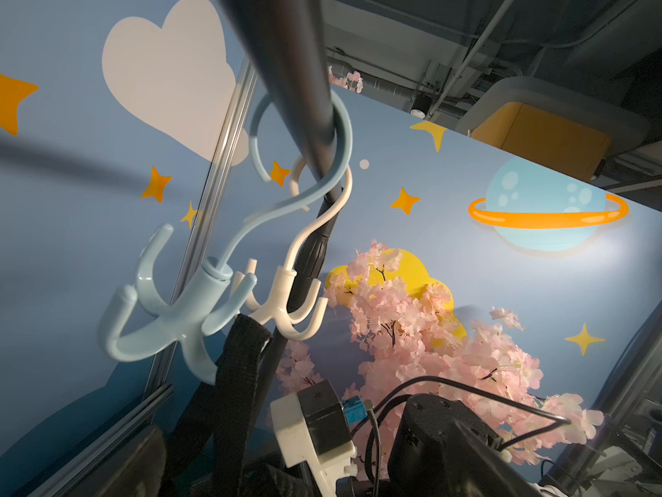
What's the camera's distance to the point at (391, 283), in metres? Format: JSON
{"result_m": 0.504}
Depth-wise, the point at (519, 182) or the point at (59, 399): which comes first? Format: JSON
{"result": "point at (59, 399)"}
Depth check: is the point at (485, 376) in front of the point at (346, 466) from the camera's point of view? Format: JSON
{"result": false}
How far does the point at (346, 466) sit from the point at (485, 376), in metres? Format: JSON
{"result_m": 0.301}
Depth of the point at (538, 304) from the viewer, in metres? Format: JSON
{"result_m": 0.676}
